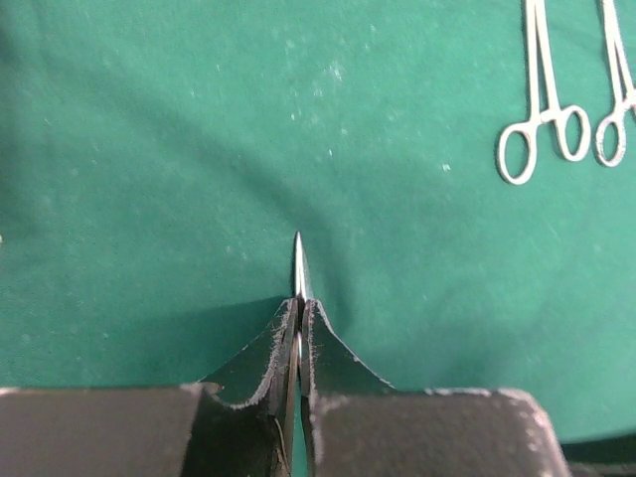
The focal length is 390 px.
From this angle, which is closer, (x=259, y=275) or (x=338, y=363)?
(x=338, y=363)

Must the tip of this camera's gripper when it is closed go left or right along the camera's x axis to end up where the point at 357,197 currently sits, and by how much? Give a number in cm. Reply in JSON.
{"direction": "right", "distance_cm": 2.1}

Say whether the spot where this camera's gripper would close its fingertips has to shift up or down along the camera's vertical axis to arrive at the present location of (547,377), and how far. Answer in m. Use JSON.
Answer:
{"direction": "down", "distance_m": 0.054}

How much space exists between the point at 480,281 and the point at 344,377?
0.13 m

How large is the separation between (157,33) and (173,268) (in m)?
0.07

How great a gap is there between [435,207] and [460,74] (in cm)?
5.7

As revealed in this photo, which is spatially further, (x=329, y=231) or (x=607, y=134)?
(x=607, y=134)

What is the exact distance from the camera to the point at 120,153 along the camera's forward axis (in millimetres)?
114

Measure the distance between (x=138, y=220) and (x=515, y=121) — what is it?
0.548 ft

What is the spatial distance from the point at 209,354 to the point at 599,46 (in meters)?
0.24

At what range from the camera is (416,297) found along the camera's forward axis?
6.75 inches

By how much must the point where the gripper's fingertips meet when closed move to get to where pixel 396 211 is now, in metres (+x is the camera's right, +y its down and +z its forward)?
(0.038, -0.037, 0.011)

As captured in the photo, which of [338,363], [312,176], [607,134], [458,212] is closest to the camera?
[338,363]

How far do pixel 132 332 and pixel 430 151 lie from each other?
0.430 feet

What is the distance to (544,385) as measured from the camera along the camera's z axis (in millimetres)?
221

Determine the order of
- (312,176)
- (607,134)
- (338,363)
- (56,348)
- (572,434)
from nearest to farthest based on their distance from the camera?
(338,363), (56,348), (312,176), (607,134), (572,434)

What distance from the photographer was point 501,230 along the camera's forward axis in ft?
0.61

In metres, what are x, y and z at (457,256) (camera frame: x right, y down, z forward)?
(0.061, 0.007, 0.178)

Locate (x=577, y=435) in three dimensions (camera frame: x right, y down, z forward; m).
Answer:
(0.163, 0.124, 0.245)

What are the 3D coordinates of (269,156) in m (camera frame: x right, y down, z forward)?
(-0.019, -0.029, 0.134)

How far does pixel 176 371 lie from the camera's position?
0.426ft

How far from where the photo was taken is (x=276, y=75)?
0.427ft

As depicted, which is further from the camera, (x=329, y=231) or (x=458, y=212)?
(x=458, y=212)

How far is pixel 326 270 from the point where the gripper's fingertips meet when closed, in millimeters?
16

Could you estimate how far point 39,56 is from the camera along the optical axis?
102mm

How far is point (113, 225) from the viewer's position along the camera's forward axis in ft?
0.38

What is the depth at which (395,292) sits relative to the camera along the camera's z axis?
0.17 meters
